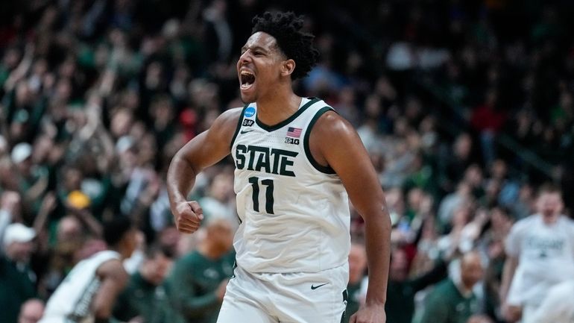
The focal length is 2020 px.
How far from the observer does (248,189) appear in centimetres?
973

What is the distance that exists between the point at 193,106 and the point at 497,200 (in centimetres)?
483

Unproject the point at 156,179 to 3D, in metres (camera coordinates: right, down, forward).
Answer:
(-1.62, 0.22, 25.02)

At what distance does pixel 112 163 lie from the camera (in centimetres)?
2530

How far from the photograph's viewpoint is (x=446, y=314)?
53.4ft

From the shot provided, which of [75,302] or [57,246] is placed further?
[57,246]

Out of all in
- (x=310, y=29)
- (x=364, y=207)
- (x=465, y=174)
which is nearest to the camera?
(x=364, y=207)

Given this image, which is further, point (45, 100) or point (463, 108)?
point (463, 108)

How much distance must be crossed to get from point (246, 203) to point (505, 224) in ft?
46.6

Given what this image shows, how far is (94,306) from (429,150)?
691 inches

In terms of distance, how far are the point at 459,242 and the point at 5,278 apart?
25.8 ft

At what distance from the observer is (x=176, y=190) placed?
10.2m

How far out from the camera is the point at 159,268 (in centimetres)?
1675

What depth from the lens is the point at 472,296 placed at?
1667 cm

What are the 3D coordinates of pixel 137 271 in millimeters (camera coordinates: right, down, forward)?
(-1273, 933, 17187)

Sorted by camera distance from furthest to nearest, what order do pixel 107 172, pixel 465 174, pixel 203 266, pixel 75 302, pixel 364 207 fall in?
pixel 465 174, pixel 107 172, pixel 203 266, pixel 75 302, pixel 364 207

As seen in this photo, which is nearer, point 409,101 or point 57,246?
point 57,246

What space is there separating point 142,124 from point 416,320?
979 centimetres

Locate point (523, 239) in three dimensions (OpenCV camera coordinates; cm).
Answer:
(221, 72, 1887)

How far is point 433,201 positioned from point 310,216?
18563mm

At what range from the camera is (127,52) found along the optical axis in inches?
1211

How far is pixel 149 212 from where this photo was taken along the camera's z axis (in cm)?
2339

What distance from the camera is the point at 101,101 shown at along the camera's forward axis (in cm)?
2775
